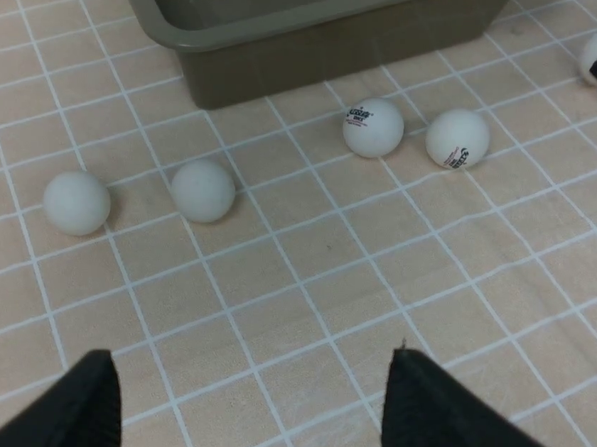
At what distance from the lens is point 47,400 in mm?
90

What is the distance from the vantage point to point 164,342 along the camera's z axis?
0.354m

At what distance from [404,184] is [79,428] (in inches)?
14.50

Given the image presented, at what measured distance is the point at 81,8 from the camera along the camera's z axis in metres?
0.510

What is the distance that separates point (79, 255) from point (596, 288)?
1.021ft

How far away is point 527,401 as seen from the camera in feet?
1.172

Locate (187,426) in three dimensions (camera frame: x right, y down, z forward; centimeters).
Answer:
(-5.7, 10.6, 32.9)

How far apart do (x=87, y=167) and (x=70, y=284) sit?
90mm

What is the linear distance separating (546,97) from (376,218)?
0.583 ft

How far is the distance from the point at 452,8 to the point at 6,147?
0.315 m

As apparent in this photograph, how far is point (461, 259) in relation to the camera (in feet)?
1.327

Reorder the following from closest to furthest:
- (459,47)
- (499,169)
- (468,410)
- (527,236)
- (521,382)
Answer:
(468,410), (521,382), (527,236), (499,169), (459,47)

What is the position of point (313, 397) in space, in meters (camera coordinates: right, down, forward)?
(0.008, 0.094, 0.345)

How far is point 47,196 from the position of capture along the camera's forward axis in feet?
1.210

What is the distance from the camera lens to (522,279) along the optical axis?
401 millimetres

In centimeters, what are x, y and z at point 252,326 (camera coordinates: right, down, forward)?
(-2.6, 5.9, 36.5)

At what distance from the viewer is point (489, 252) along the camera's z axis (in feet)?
1.343

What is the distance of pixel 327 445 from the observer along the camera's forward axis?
33.1cm

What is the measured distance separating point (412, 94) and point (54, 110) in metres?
0.260

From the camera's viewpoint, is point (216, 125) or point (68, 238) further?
point (216, 125)

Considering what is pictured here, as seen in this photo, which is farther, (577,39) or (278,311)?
(577,39)

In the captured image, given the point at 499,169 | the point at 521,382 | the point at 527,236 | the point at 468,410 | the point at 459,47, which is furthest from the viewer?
the point at 459,47

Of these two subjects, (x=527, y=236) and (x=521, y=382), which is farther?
(x=527, y=236)
